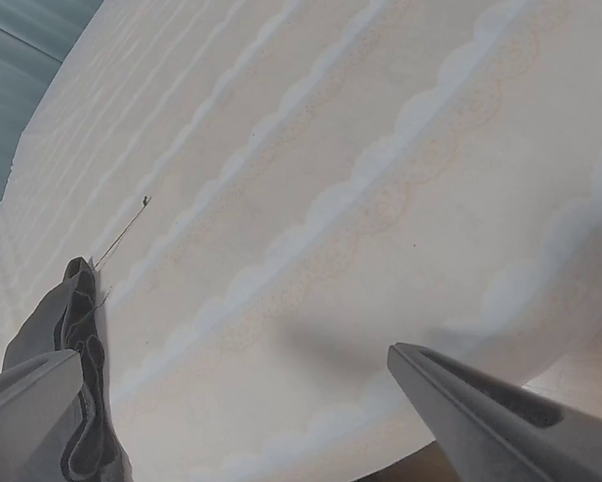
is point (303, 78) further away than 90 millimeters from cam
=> yes
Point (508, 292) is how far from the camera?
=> The depth is 11.6 centimeters.
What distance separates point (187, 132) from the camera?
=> 24.9 centimeters or so.
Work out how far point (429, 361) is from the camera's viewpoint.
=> Around 8.8 centimeters.
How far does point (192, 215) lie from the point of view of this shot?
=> Point (192, 215) sits about 21.5 centimeters away.
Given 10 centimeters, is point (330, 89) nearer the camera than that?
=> no
